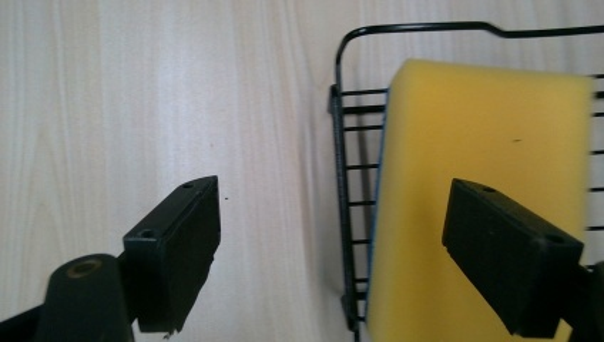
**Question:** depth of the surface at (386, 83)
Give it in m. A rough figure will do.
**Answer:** Roughly 0.18 metres

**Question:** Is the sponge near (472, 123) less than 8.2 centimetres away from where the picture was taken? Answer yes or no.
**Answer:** No

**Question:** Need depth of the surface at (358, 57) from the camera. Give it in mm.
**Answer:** Roughly 184 millimetres

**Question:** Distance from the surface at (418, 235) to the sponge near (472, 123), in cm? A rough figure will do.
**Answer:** Roughly 5 centimetres

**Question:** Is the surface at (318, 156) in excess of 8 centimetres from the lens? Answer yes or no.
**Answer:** Yes

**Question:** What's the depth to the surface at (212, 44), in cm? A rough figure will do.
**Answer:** Roughly 19 centimetres

